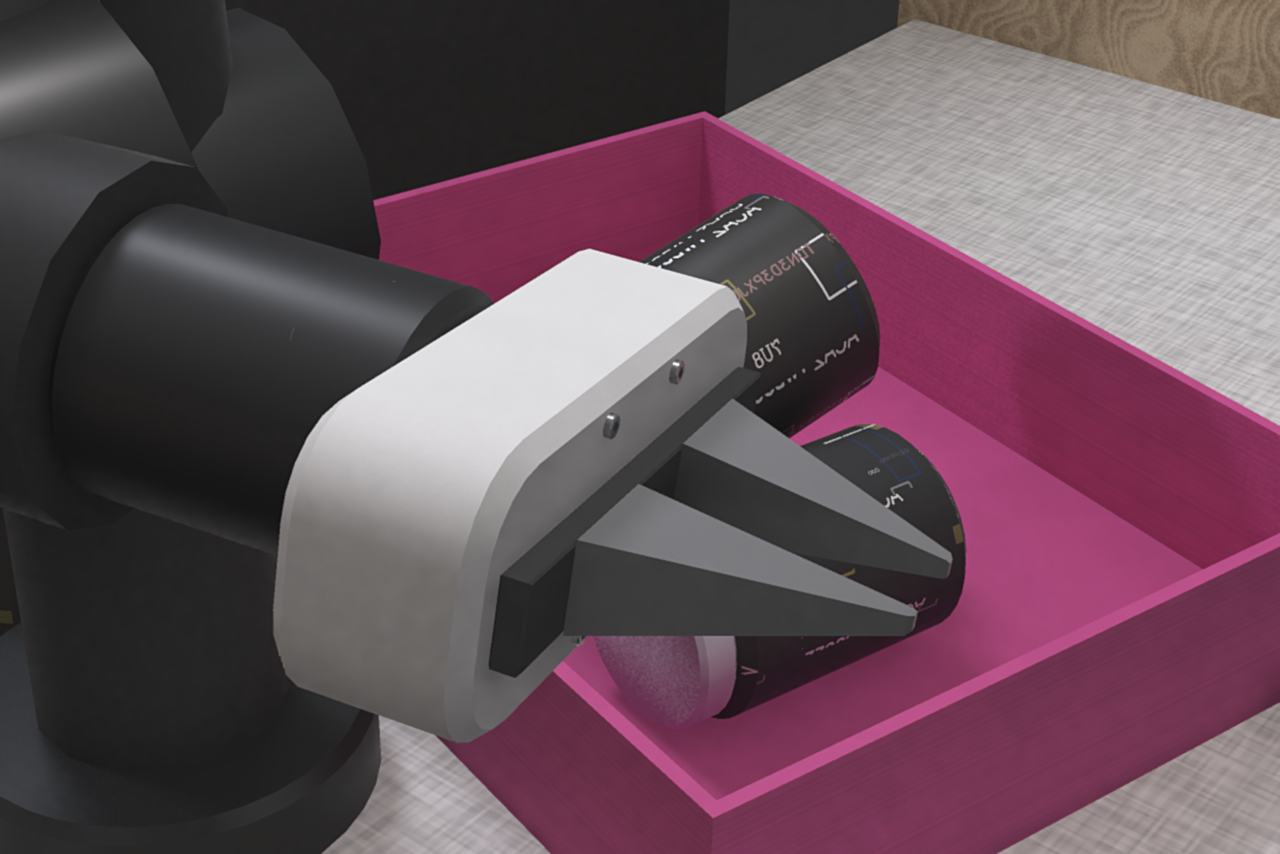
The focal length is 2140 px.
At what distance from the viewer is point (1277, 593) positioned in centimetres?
72.9

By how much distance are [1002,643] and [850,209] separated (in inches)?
9.42

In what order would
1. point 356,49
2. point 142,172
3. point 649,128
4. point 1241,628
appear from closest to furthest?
point 142,172, point 1241,628, point 649,128, point 356,49

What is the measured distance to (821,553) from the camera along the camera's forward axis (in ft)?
1.396

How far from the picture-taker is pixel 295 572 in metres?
0.373

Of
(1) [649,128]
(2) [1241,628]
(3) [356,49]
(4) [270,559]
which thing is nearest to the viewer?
(4) [270,559]

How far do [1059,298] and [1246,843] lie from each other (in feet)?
1.251

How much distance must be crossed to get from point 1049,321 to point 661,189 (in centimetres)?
23.4

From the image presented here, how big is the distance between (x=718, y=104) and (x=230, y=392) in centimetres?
110.5

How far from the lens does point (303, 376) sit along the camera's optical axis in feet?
1.351

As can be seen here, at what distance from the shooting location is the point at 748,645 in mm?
703

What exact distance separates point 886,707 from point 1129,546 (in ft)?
0.484

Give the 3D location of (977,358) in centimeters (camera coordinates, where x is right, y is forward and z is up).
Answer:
(14.2, 90.3, 2.9)

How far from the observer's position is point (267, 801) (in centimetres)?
65.9

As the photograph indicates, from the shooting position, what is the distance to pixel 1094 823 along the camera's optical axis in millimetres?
708

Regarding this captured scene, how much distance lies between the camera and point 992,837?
0.689 meters

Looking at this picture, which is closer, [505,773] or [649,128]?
[505,773]

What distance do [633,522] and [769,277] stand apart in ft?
1.229

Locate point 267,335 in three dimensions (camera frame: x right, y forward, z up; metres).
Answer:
(-0.072, 0.416, 0.018)

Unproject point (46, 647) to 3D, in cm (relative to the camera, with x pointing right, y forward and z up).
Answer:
(-18.1, 65.4, -6.7)

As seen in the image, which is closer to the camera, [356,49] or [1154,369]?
[1154,369]

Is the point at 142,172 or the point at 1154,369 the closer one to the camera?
the point at 142,172

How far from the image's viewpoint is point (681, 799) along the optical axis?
0.607m
